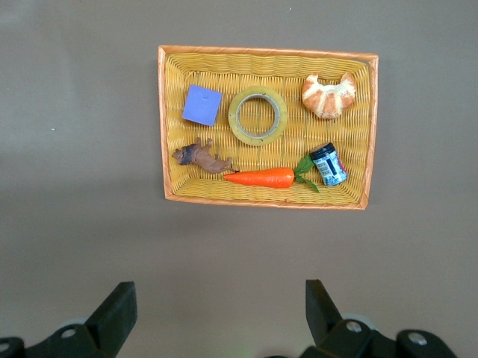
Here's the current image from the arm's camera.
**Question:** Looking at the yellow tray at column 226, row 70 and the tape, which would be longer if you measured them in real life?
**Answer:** yellow tray

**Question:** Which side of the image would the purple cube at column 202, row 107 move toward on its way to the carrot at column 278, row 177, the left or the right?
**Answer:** right

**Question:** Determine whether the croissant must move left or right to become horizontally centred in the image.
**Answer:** left

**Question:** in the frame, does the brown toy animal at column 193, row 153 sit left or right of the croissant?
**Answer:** left

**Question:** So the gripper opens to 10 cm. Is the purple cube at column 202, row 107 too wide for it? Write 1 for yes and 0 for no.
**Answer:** 0

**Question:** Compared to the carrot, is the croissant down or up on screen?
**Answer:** up

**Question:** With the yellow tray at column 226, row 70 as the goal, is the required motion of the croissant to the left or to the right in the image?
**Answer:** left

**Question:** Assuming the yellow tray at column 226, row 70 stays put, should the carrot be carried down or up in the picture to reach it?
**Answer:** up

